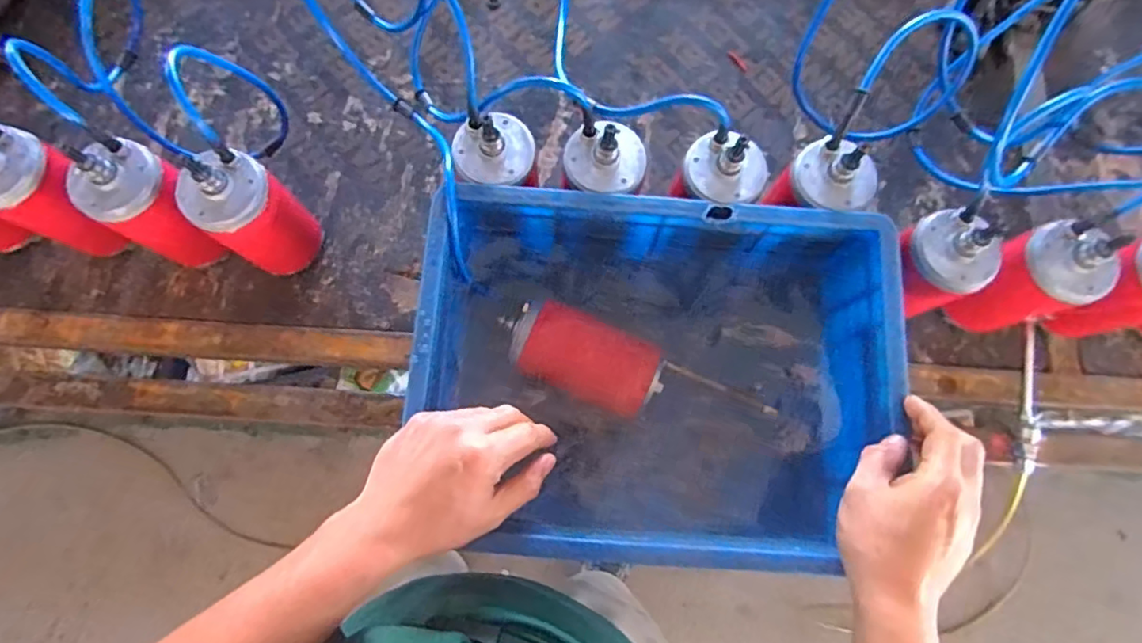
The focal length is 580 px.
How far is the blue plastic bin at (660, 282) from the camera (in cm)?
53.5
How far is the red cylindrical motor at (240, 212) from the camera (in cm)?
56.3
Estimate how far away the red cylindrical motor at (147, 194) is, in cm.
55.6
